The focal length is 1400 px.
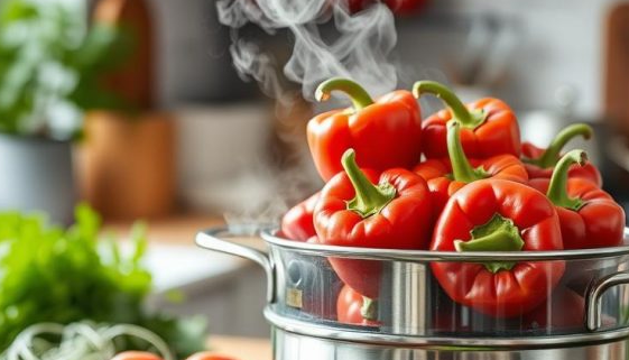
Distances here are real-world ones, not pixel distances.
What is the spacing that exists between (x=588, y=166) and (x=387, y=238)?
0.24 meters

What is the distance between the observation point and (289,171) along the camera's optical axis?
3792mm

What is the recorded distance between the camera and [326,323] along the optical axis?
1.25 metres

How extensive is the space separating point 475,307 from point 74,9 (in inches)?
88.1

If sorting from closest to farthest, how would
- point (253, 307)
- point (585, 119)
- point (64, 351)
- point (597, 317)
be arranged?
point (597, 317) < point (64, 351) < point (253, 307) < point (585, 119)

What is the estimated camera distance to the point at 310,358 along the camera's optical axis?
1265 mm

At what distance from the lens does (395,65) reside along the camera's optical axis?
12.7ft

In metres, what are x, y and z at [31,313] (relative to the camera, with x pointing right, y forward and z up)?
(-0.35, 1.72, -0.17)

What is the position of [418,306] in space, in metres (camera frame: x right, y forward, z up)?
(0.09, 1.19, -0.11)

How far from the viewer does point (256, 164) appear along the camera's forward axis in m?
3.79

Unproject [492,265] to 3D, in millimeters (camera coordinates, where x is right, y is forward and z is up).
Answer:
(149, 1168, -71)

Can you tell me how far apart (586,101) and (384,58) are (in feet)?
1.81

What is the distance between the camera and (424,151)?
52.7 inches

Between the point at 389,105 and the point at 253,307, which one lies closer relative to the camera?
the point at 389,105

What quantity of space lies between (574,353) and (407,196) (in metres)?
0.20

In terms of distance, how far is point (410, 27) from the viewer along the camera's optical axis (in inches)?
151

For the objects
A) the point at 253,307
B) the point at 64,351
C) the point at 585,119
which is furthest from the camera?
the point at 585,119

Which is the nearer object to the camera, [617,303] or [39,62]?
[617,303]

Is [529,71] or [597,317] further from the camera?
[529,71]

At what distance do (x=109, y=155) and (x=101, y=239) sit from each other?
35 centimetres

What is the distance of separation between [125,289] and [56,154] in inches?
51.1

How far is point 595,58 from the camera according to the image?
3692 mm

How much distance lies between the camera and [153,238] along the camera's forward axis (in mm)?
3061
